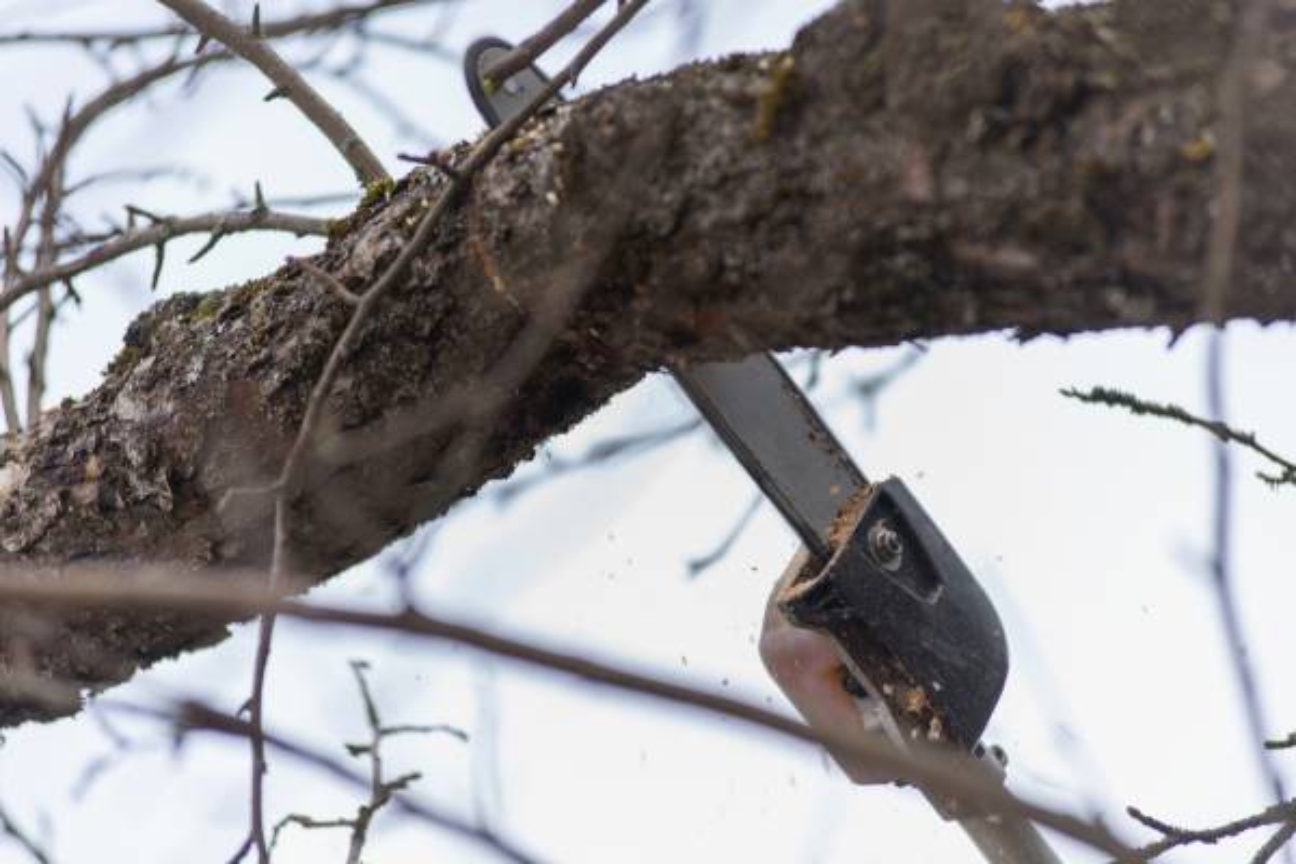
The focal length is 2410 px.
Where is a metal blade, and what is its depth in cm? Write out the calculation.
Location: (737, 385)
Edge pixels: (469, 48), (828, 554)
Span in the image = sqrt((828 - 469)^2 + (554 - 48)^2) = 620 px
Actual span: about 27.8 cm
Depth = focal length * actual span / span in the image = 2410 * 27.8 / 620 = 108.1 cm
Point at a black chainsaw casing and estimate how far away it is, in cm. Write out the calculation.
Location: (906, 616)
Edge pixels: (843, 510), (979, 737)
Span in the image = sqrt((979 - 843)^2 + (737 - 510)^2) = 265 px
Actual span: about 11.6 cm
Depth = focal length * actual span / span in the image = 2410 * 11.6 / 265 = 105.5 cm
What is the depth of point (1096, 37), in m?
0.844
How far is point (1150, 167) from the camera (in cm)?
82.4
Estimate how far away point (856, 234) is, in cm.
86.9
